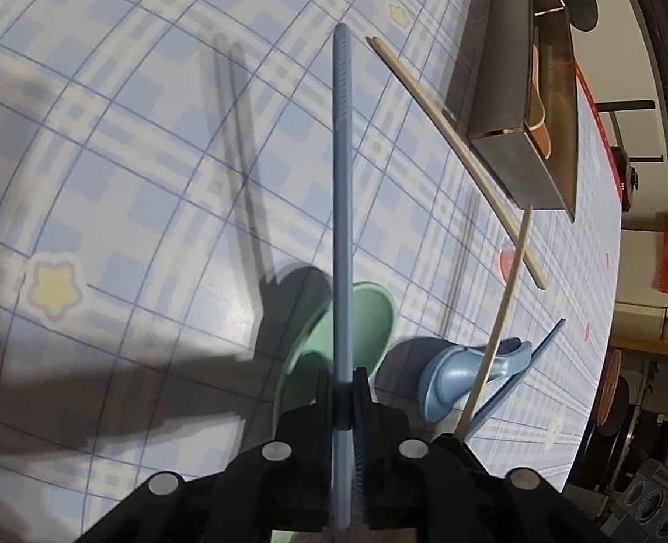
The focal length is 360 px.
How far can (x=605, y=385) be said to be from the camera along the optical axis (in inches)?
33.10

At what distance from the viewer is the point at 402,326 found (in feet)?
0.50

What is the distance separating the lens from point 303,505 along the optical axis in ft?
0.20

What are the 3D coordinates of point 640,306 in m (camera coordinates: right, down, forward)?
(1.503, 0.141, 1.284)

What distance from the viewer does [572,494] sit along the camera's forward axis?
2.37m

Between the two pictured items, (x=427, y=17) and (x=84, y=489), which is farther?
(x=427, y=17)

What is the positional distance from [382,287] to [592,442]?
3847 mm

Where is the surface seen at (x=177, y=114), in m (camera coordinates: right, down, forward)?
(-0.046, -0.046, 0.091)

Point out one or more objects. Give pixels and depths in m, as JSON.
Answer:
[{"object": "blue chopstick", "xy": [342, 199], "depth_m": 0.097}, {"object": "checked tablecloth", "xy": [47, 164], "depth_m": 0.070}]

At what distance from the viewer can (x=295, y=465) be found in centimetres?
7.4

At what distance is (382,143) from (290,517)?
0.13 metres

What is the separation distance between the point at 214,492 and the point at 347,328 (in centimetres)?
5.8

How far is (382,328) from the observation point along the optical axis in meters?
0.14

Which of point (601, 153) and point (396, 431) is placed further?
point (601, 153)

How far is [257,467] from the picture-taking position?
0.227ft

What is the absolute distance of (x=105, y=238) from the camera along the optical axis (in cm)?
8.2

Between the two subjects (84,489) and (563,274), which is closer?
(84,489)

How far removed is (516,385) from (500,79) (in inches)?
8.10
